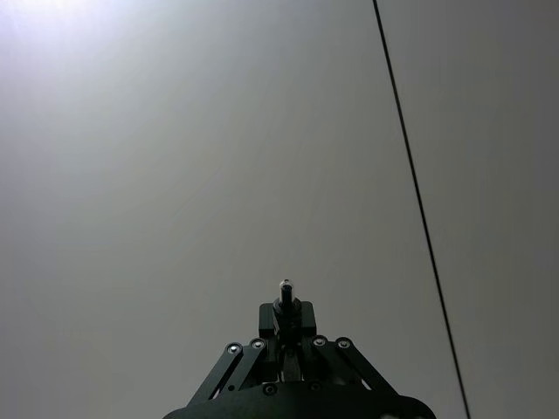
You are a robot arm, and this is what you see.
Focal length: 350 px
Euclidean the surface at x=117, y=163–the surface at x=553, y=97: 59.0 cm
depth of the surface at x=119, y=378: 62.3 cm
the surface at x=332, y=57 distance from lens: 43.9 cm
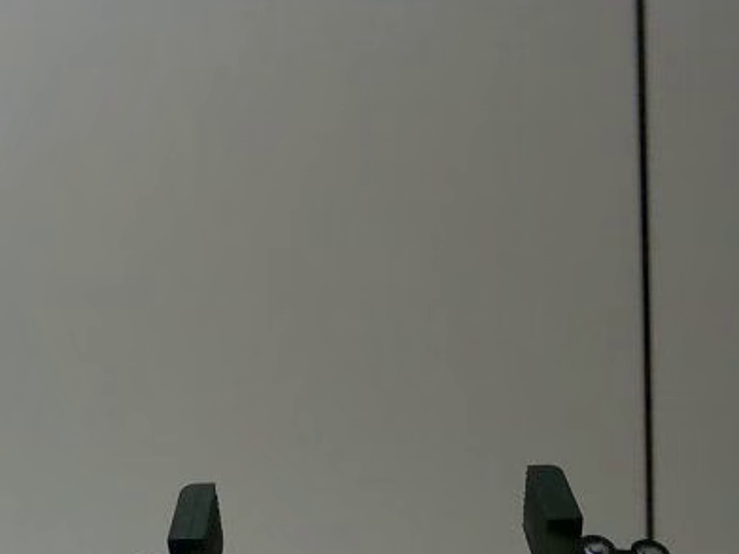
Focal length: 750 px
Euclidean the surface at x=48, y=290–the surface at x=350, y=205: 20.0 cm
depth of the surface at x=146, y=362: 44.4 cm
the surface at x=596, y=475 distance from lens: 39.5 cm
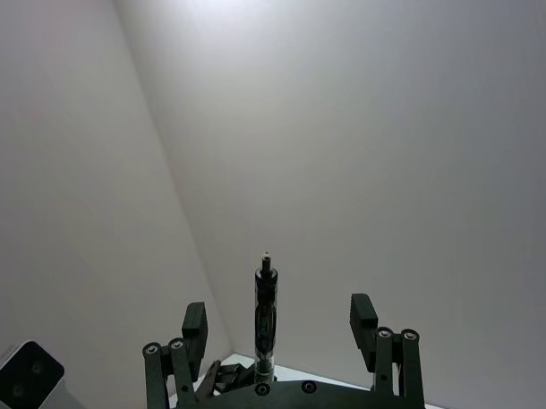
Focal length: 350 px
Euclidean the surface at x=456, y=188–the surface at x=318, y=360: 49.7 cm
depth of the surface at x=89, y=231: 73.5 cm
the surface at x=318, y=360 distance from lens: 77.8 cm
